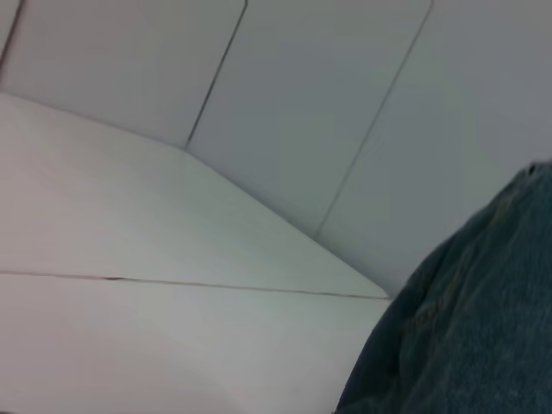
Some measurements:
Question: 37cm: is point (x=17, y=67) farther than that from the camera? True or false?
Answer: True

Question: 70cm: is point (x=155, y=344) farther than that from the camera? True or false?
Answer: False

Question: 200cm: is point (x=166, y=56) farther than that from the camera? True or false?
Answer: False

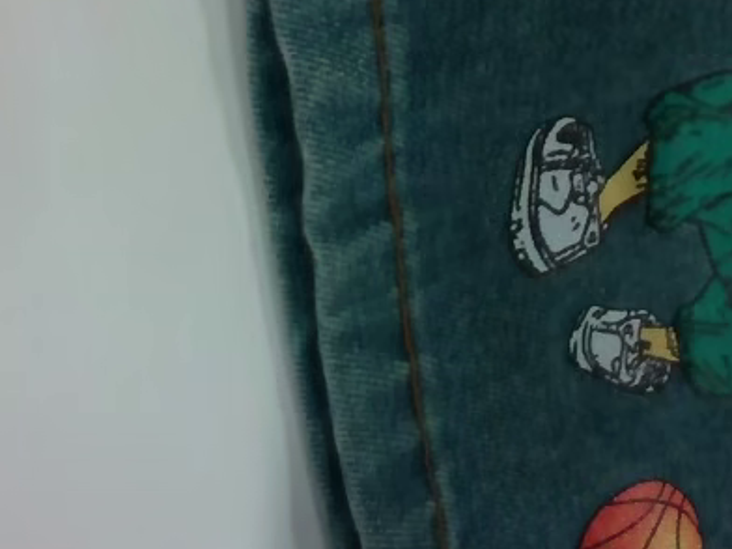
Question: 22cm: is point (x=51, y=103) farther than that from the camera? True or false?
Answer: False

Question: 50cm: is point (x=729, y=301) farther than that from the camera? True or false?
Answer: False

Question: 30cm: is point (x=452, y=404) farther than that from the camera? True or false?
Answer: False

